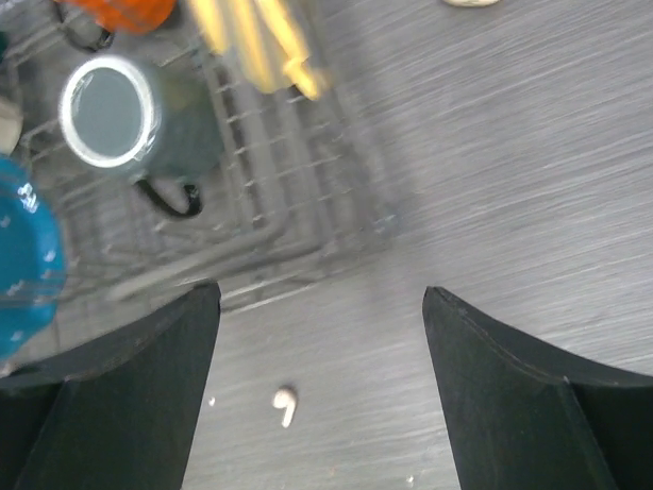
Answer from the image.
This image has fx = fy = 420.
[request] Please report the distance between the lens and pixel (454, 101). Use a full sentence.
[reply] Measured from the camera, pixel (454, 101) is 13.5 inches away.
[request] Please report the distance between the lens and pixel (531, 52). Use a full sentence.
[reply] Measured from the camera, pixel (531, 52) is 12.9 inches away.
[request] Please report the distance between the lens and pixel (274, 206). Use a full sentence.
[reply] Measured from the camera, pixel (274, 206) is 14.8 inches away.
[request] Please report the distance between the lens and pixel (132, 462). Use a full sentence.
[reply] Measured from the camera, pixel (132, 462) is 3.3 inches away.
[request] Please report the distance between the lens and pixel (585, 484). Use a full sentence.
[reply] Measured from the camera, pixel (585, 484) is 2.4 inches away.
[request] Please report the distance between the lens and pixel (61, 157). Use a full sentence.
[reply] Measured from the camera, pixel (61, 157) is 17.7 inches away.
